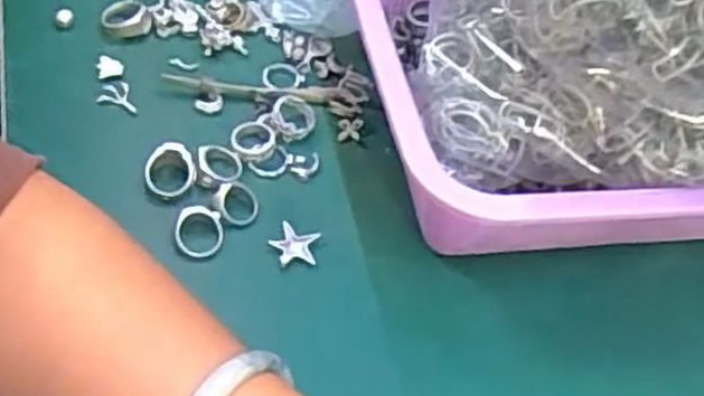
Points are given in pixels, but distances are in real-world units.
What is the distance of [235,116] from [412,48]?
0.373ft

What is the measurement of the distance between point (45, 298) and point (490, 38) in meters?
0.229

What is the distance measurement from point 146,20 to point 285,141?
0.356 feet

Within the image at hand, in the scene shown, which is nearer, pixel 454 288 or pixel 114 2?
pixel 454 288

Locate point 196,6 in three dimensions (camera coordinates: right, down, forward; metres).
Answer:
(-0.090, -0.111, 0.489)

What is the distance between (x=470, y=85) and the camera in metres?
0.395

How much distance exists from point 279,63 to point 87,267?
0.215 metres

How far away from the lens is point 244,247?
1.337 feet

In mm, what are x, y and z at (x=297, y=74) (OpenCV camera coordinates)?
(-31, -70, 480)

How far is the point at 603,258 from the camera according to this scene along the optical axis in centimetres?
45.0

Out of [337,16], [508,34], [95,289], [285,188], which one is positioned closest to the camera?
[95,289]

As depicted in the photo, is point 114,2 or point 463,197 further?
point 114,2

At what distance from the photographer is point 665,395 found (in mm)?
399

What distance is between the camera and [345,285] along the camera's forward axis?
15.94 inches

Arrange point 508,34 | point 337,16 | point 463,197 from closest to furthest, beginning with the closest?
1. point 463,197
2. point 508,34
3. point 337,16

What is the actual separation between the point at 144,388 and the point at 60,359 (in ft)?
0.104

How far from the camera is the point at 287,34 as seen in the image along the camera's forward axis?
49.2 centimetres

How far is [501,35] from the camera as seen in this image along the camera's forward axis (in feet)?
1.284

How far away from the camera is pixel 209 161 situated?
42.7 centimetres

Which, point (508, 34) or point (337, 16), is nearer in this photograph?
point (508, 34)

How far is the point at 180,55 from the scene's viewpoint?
0.471m

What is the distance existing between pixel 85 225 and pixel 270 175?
0.451ft

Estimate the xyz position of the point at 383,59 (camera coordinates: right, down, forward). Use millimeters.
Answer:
(14, -62, 384)
